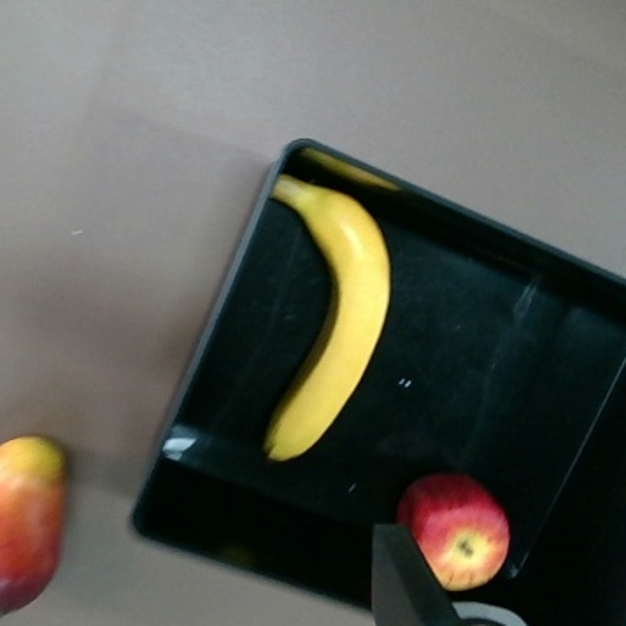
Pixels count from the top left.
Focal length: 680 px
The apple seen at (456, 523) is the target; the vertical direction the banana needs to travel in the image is down.
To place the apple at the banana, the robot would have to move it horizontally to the left in the image.
